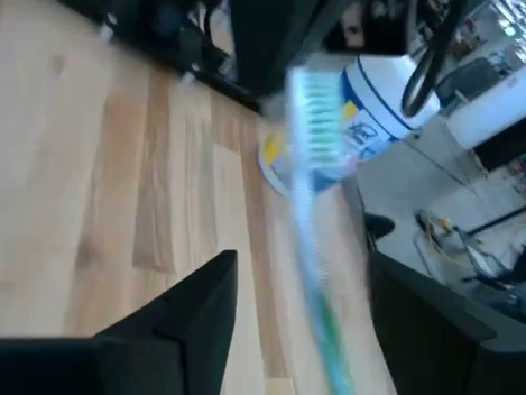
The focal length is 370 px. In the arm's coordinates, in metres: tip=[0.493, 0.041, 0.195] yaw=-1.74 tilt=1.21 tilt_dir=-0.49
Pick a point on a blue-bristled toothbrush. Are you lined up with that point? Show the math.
Blue-bristled toothbrush: pixel (315, 102)
Spot straight below the gripper: (302, 265)
Offset right in the picture ≈ -0.019 m (measured in the arm's xy plane; from this camera angle, the point appears right of the landing spot)
Offset up in the picture ≈ 0.034 m
Picture right, in the arm's axes = (cos(yaw), sin(yaw)) = (cos(-1.74), sin(-1.74)) = (-0.168, -0.986)
Picture up, in the arm's axes = (-sin(yaw), cos(yaw)) = (0.986, -0.168)
Move = offset right * picture right + offset up * picture up = -0.019 * (-0.168, -0.986) + 0.034 * (0.986, -0.168) = (0.037, 0.013) m
Goal = tip + move = (0.493, 0.041) + (0.037, 0.013) = (0.530, 0.054) m
Distance to move = sqrt(0.037^2 + 0.013^2) = 0.039 m
Lined up (within 0.02 m)? 0.039 >= 0.02, so no
